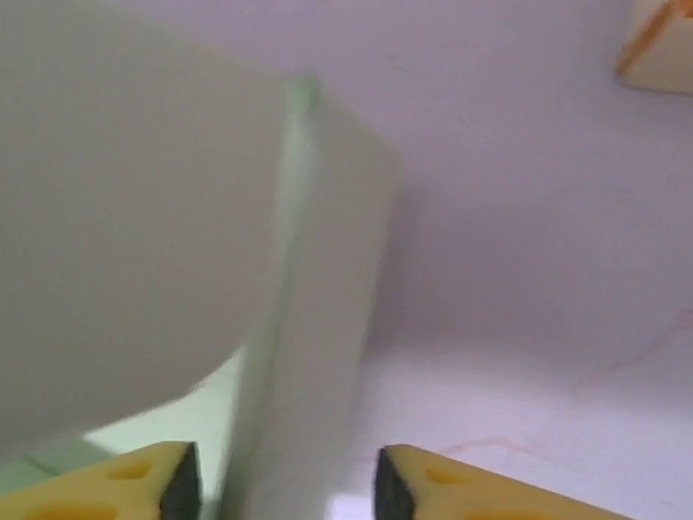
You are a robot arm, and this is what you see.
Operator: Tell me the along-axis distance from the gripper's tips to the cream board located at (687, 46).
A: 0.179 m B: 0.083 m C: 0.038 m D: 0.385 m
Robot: C
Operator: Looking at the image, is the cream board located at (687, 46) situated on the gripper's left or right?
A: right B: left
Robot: A
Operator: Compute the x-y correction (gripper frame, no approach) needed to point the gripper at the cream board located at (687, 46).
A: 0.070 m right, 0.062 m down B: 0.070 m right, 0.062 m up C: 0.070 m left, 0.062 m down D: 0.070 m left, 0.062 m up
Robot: B
